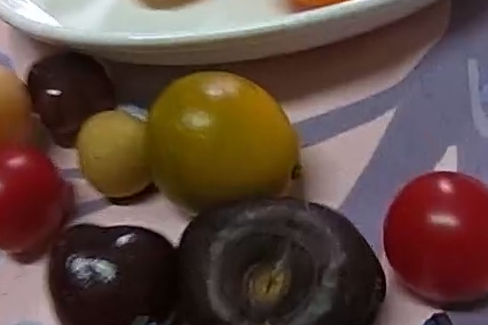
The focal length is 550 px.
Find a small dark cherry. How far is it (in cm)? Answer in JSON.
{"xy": [108, 284], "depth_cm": 12.2}
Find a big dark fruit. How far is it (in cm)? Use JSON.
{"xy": [282, 292], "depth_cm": 11.8}
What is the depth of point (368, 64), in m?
0.180
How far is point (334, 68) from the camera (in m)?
0.182
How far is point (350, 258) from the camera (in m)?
0.121
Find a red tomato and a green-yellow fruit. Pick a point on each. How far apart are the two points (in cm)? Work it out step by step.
Red tomato: pixel (447, 236), depth ≈ 11.8 cm
Green-yellow fruit: pixel (223, 138), depth ≈ 13.4 cm
Difference in the image plane ≈ 5.6 cm
Depth difference = 13.4 - 11.8 = 1.6 cm
Straight-line distance = sqrt(difference in the image plane^2 + depth difference^2) = sqrt(5.6^2 + 1.6^2) = 5.8 cm
